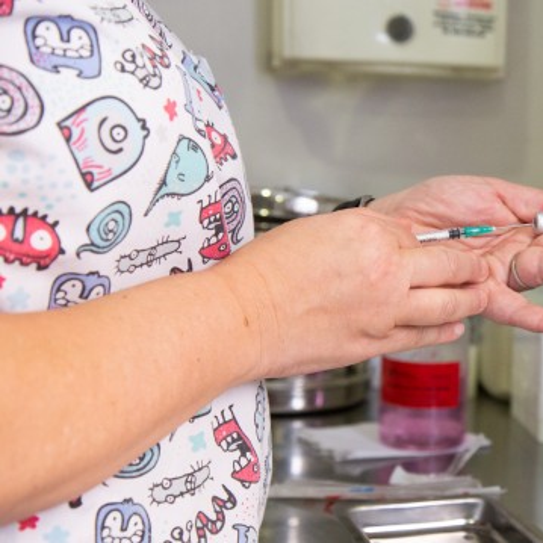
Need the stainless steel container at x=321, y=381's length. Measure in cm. 22 cm.
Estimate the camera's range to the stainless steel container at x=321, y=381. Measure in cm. 165 cm.
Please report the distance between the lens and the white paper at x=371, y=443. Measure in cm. 155 cm.
